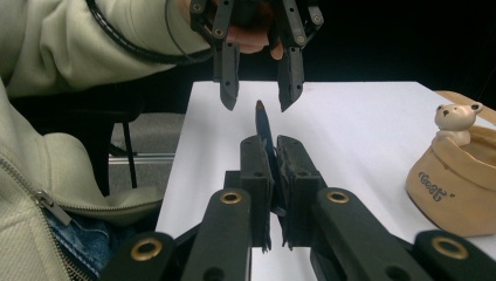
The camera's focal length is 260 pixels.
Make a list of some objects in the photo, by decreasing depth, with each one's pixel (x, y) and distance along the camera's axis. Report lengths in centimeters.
1. white bear figurine: [453, 121]; 21.5 cm
2. brown fabric pouch: [454, 186]; 21.2 cm

